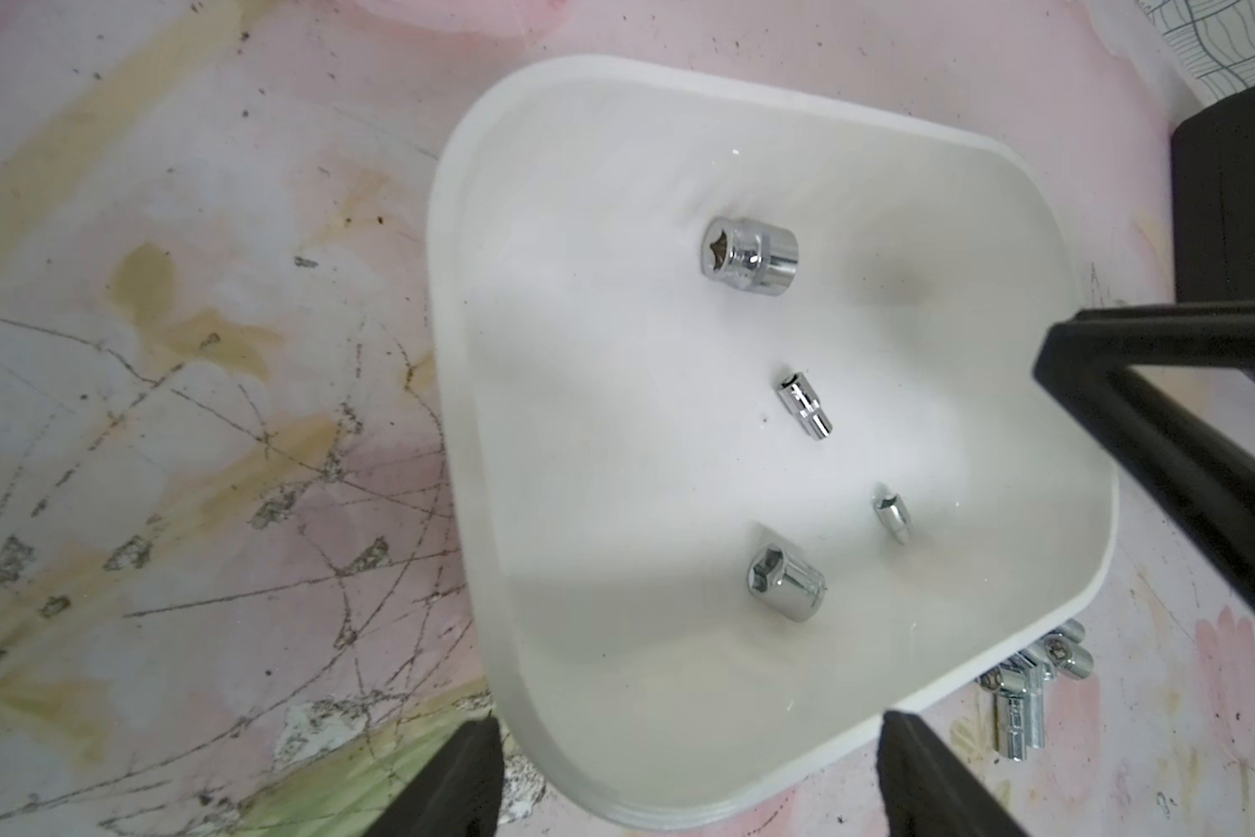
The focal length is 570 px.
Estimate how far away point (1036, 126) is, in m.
0.358
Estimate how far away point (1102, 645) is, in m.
0.319
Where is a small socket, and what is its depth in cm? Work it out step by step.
Pixel: (799, 396)
Edge pixels: (786, 378), (825, 437)
Size in pixels = √((825 − 786)² + (437 − 378)²) = 71 px
Actual size ≈ 2.9 cm
Distance from the camera = focal length × actual size / size in pixels = 570 × 2.9 / 71 = 23.3 cm
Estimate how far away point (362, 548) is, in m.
0.155
